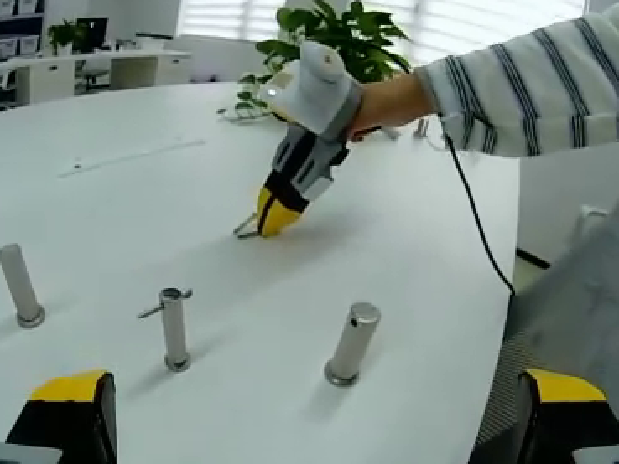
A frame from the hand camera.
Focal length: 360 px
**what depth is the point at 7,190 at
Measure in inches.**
approximately 14.0 in

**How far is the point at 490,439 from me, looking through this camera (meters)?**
approximately 0.226 m

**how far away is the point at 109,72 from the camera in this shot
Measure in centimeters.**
approximately 367.8 cm

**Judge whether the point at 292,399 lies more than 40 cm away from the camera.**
nope

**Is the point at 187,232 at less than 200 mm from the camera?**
nope

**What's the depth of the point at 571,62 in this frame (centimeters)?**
approximately 22.2 cm

